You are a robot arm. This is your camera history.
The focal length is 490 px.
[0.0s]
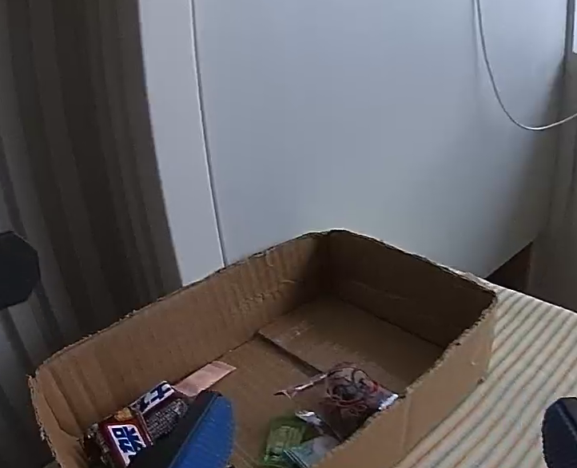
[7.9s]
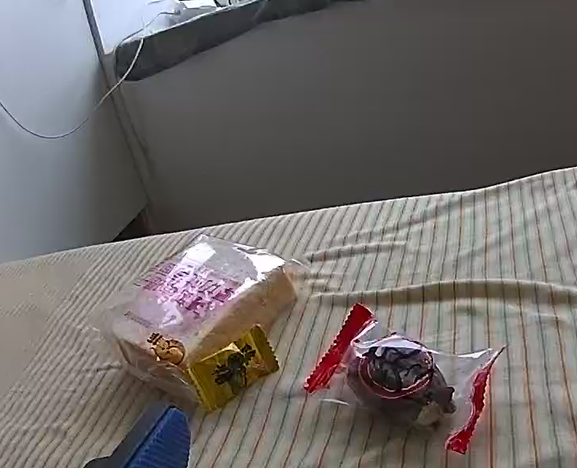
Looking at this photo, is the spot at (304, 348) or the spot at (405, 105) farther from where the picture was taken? The spot at (405, 105).
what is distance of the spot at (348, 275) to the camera 32.2 centimetres.
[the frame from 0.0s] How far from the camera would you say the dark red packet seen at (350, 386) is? 26.4 centimetres.
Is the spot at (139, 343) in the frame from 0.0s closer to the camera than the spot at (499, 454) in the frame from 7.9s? Nope.
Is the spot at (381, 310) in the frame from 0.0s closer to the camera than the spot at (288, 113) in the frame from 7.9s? Yep.
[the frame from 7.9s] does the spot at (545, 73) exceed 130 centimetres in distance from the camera Nope.
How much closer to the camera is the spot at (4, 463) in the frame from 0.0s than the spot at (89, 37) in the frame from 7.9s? 42.5 centimetres.
